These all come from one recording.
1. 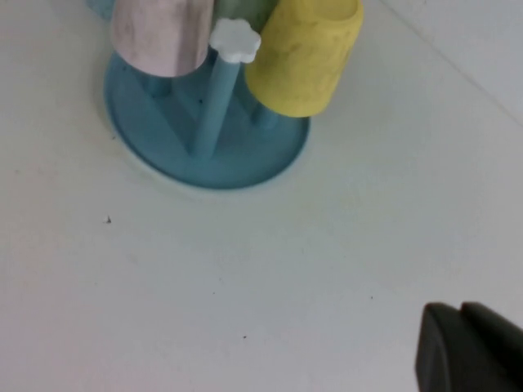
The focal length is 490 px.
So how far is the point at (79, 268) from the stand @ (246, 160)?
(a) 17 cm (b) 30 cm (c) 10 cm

a

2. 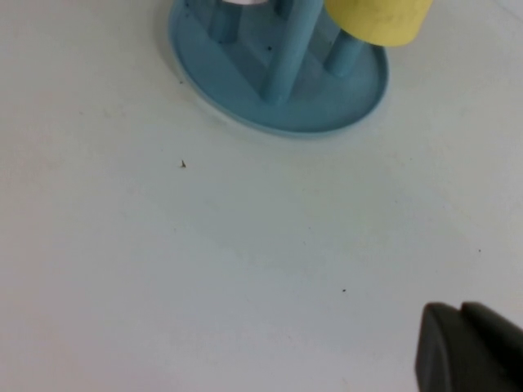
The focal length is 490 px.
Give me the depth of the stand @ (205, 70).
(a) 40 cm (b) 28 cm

a

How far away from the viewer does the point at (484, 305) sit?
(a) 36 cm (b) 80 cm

a

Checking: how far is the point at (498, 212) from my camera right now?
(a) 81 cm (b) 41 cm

b

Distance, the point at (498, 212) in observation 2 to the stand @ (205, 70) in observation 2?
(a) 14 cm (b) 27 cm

b

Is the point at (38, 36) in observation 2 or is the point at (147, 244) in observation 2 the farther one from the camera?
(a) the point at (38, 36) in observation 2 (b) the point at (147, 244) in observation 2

a

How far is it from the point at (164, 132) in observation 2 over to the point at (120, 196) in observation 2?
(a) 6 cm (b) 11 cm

a

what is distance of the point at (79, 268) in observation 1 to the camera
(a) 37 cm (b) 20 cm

a

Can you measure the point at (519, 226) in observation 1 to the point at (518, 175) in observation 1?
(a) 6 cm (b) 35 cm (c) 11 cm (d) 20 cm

a

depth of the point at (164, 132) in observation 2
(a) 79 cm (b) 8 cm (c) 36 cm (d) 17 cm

c

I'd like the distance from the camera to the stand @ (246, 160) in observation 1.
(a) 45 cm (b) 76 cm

a

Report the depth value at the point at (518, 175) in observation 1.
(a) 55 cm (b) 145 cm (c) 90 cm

a

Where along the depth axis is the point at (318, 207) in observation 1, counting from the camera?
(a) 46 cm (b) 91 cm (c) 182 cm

a

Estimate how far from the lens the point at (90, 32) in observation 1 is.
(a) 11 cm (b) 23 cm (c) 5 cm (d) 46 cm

d

